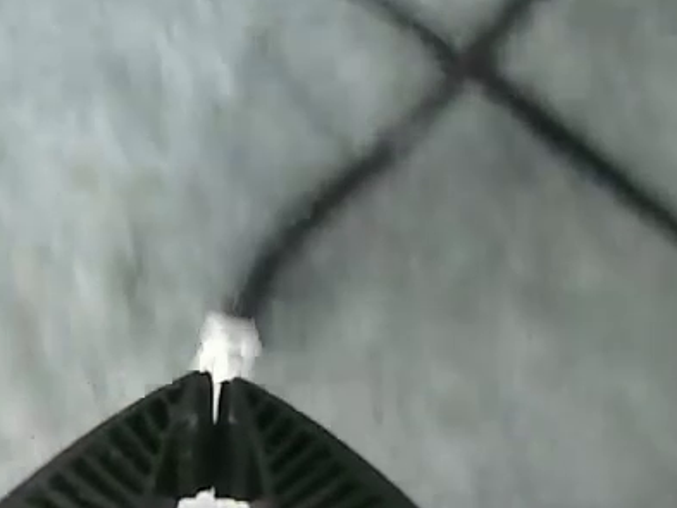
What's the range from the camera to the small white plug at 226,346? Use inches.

5.8 in

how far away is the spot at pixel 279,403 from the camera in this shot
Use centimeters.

11.8 cm

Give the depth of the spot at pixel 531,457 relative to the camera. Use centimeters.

15.5 cm

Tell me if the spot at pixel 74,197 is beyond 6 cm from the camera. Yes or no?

yes

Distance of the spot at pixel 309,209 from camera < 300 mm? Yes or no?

yes

